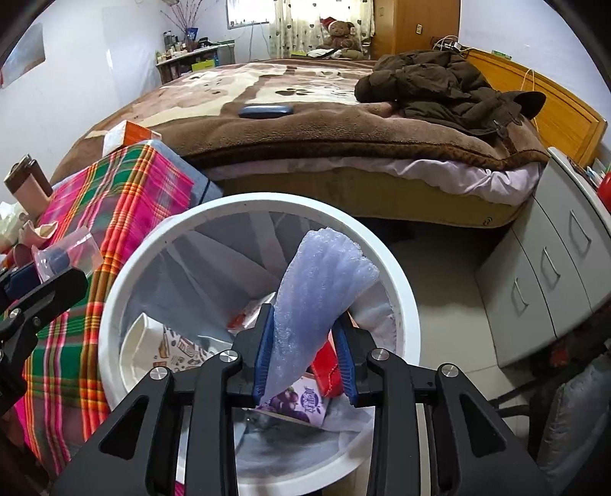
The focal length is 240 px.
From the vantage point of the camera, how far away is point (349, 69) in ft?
3.262

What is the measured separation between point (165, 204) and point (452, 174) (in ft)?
1.912

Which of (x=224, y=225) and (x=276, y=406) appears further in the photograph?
(x=224, y=225)

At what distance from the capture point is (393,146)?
1.418 ft

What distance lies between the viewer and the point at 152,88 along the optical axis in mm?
1519

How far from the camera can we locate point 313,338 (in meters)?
0.101

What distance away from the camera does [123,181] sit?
0.853ft

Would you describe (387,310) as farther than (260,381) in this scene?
Yes

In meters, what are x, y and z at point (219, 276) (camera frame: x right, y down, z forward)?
(-0.089, 0.025, 0.252)

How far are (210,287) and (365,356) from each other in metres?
0.208

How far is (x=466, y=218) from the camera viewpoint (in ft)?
1.694

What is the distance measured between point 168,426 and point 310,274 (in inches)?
3.06

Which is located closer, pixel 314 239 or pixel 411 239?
pixel 314 239

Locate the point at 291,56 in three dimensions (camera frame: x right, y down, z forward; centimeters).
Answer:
(-7.6, -188.6, 166.0)

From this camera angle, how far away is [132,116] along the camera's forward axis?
661 mm

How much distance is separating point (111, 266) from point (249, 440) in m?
0.222

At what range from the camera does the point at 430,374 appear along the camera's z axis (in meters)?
0.067

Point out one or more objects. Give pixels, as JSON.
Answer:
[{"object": "pale foam net sleeve", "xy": [321, 282]}]
